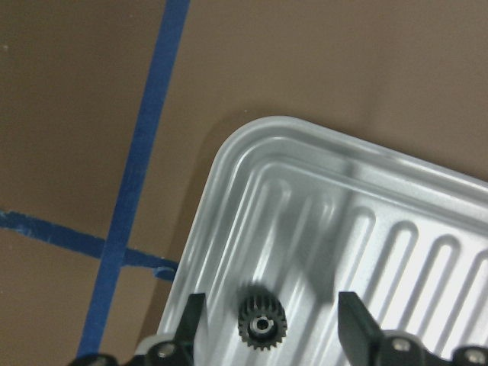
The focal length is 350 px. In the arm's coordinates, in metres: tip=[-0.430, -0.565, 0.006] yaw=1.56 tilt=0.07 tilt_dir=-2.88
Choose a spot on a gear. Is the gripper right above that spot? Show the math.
Gear: at (263, 325)
Going straight down, the gripper lands at: (271, 310)
Gap right in the picture ≈ -0.004 m
Gap up in the picture ≈ -0.005 m
Picture right, in the arm's axes = (cos(yaw), sin(yaw)) = (cos(1.56), sin(1.56)) = (0.011, 1.000)
Picture up, in the arm's axes = (-sin(yaw), cos(yaw)) = (-1.000, 0.011)
Move = gap right × picture right + gap up × picture up = -0.004 × (0.011, 1.000) + (-0.005) × (-1.000, 0.011) = (0.005, -0.004) m
New position = tip + move = (-0.430, -0.565) + (0.005, -0.004) = (-0.425, -0.569) m
Length of the move = √(0.005² + (-0.004)²) = 0.006 m
Lined up (within 0.02 m)? 0.006 < 0.02, so yes
